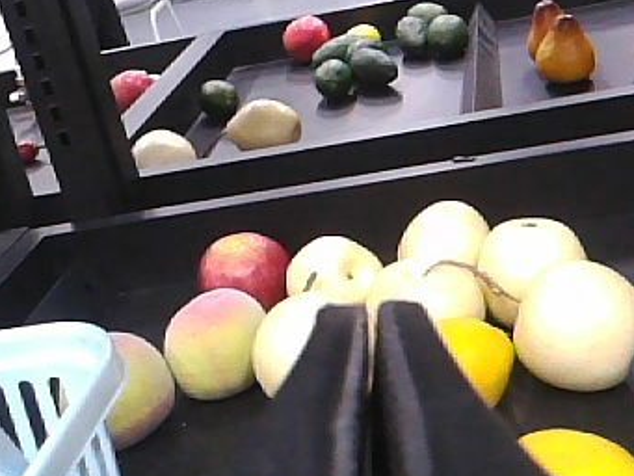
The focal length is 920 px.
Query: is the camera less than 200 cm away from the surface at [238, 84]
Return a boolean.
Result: true
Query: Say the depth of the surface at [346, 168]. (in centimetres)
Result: about 92.3 cm
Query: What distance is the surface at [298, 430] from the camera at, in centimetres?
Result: about 8.7 cm
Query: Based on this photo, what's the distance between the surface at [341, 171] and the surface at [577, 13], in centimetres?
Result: about 72.9 cm
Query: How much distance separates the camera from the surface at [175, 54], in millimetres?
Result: about 1619 mm
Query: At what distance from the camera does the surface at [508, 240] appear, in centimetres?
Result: about 65.9 cm
